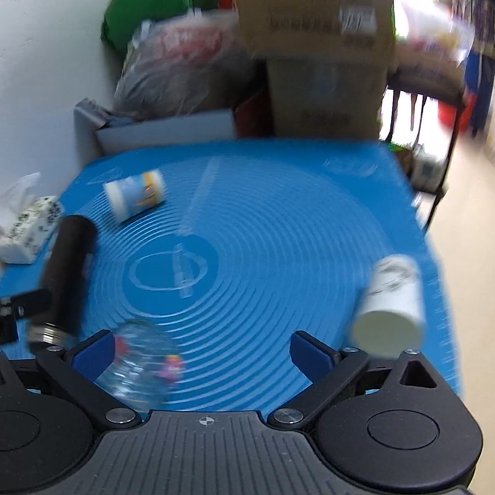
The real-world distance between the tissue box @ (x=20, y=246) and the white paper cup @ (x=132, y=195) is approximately 21.4 centimetres.
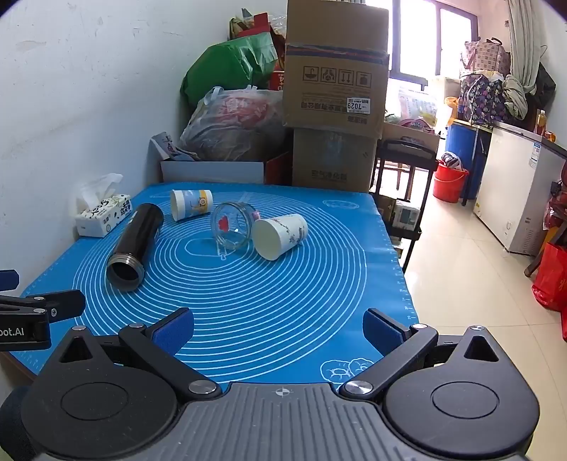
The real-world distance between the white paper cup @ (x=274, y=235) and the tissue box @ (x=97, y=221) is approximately 39.6 centimetres.
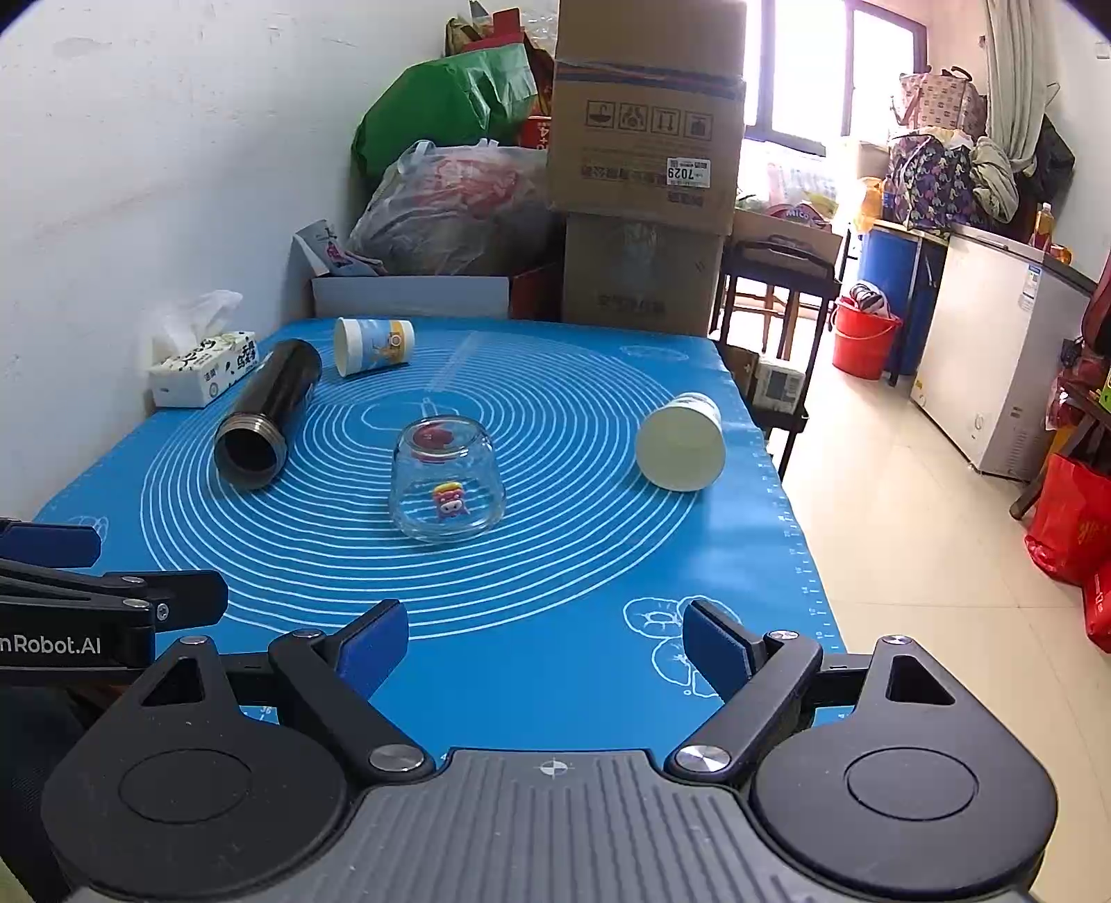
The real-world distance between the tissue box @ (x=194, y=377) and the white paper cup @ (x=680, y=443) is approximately 52.1 centimetres.
